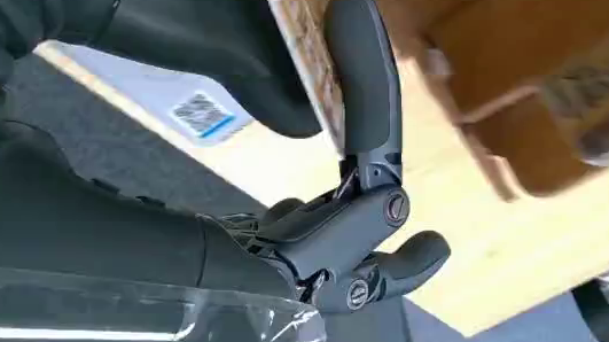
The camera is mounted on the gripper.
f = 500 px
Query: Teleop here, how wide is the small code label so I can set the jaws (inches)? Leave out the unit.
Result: 0.9
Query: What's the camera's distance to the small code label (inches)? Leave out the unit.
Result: 9.9
